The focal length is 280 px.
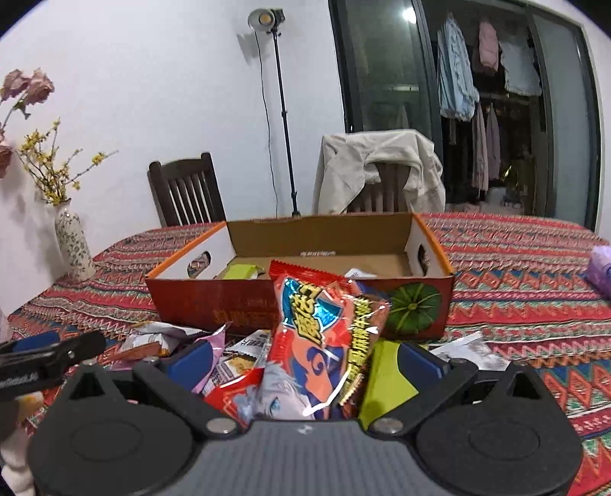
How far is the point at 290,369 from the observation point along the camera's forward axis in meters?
0.16

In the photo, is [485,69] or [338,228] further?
[485,69]

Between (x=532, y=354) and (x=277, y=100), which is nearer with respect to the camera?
(x=532, y=354)

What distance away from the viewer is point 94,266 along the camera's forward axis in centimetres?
53.4

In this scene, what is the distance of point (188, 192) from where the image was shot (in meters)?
1.04

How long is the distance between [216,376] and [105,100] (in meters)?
0.94

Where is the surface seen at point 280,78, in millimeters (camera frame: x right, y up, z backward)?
(-171, 1287, -1515)

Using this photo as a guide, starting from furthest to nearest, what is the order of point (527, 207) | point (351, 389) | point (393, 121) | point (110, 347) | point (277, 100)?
point (527, 207) → point (393, 121) → point (277, 100) → point (110, 347) → point (351, 389)

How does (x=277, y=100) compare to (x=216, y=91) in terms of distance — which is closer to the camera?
(x=216, y=91)

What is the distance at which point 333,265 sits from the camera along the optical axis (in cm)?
43.4

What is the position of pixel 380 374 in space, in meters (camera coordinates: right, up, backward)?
(0.051, -0.068, -0.183)

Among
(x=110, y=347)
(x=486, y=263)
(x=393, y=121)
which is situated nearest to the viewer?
(x=110, y=347)

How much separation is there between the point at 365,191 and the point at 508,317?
3.289 feet

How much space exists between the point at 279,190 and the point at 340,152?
0.80 meters

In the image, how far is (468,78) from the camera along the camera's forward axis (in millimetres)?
1716

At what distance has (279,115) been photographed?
5.365 ft

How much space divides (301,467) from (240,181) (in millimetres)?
1585

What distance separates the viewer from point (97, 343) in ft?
0.53

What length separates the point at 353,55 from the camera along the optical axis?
4.966ft

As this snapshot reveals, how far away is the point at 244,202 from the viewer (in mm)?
1533

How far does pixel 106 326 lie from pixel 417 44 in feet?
7.44

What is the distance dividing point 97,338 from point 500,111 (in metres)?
3.73

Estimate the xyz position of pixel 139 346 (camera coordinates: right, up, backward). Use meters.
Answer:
(-0.151, -0.064, -0.219)
